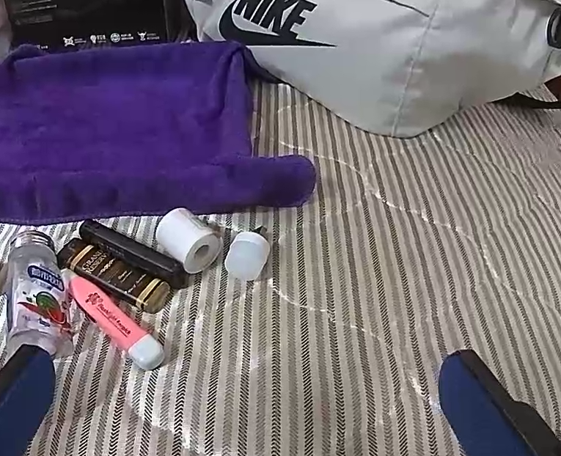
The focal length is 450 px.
- Distance of the spot at (188, 241) from the lens? Roughly is fine.
- The estimated depth of the spot at (188, 241) from the camera is 26 cm.
- Distance of the spot at (279, 159) from the lens? Roughly is fine.
- The estimated depth of the spot at (279, 159) from the camera is 29 cm.
- Distance of the spot at (204, 263) from the lens? Roughly is fine.
- The estimated depth of the spot at (204, 263) from the camera is 28 cm.
- Distance of the spot at (312, 208) from the lens? Roughly is fine.
- The estimated depth of the spot at (312, 208) from the camera is 32 cm.
- Distance of the spot at (91, 372) from the lens? Roughly is fine.
- The estimated depth of the spot at (91, 372) from the camera is 22 cm.
- Distance of the spot at (147, 151) from the lens? Roughly is fine.
- The estimated depth of the spot at (147, 151) from the camera is 35 cm.
